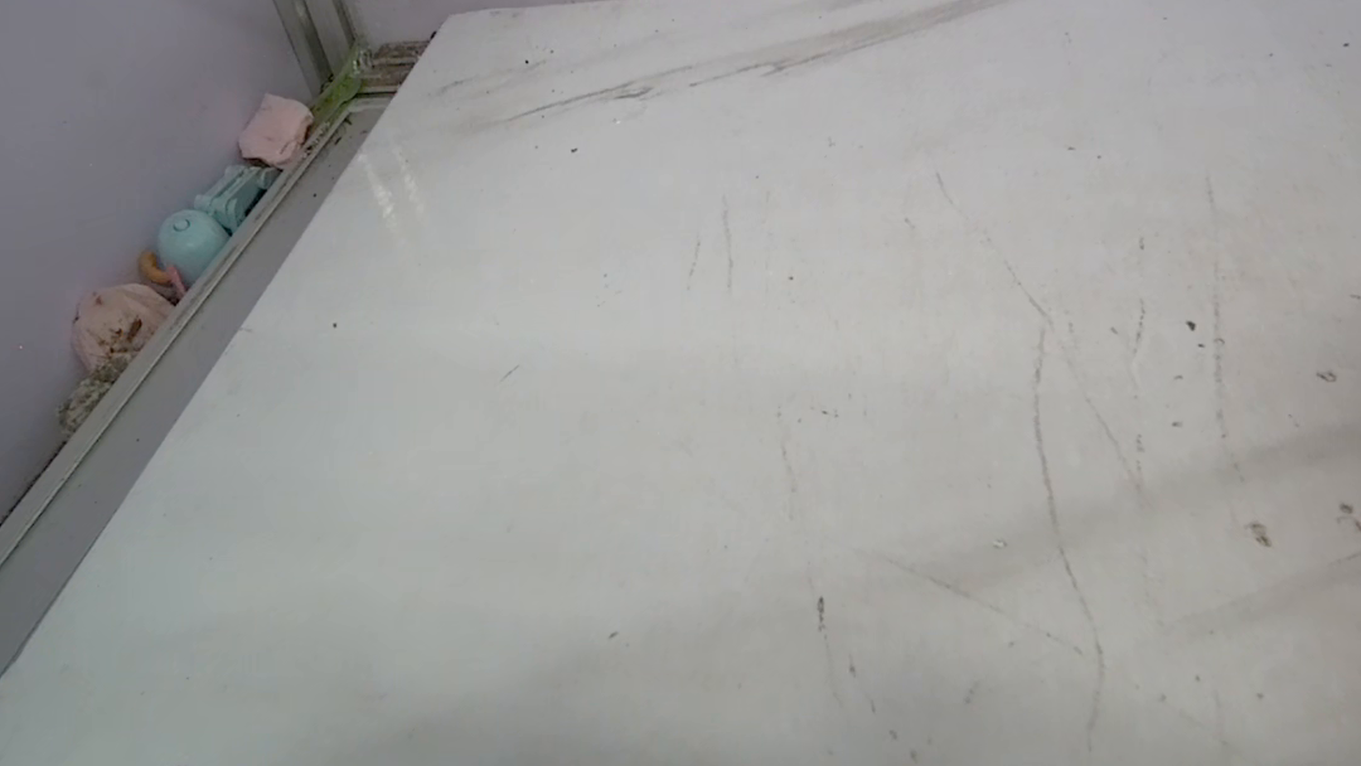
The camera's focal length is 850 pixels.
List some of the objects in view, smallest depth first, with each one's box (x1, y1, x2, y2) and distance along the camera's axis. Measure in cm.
- pink toy: [72, 283, 173, 373], 35.6 cm
- light blue toy: [155, 209, 231, 287], 37.7 cm
- light blue toy: [190, 163, 277, 233], 41.4 cm
- pink toy: [237, 94, 311, 169], 43.8 cm

